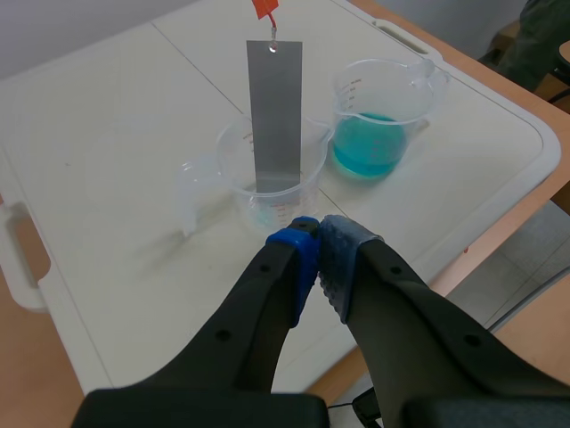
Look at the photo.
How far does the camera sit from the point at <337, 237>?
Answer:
Approx. 11.5 centimetres.
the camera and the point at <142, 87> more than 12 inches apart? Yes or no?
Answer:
Yes.
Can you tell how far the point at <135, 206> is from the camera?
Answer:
Approx. 36.2 centimetres.
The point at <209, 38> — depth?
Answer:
Approx. 50.5 centimetres.
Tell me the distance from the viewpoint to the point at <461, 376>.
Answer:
Approx. 6.1 centimetres.
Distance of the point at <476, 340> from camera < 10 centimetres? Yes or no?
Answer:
Yes.
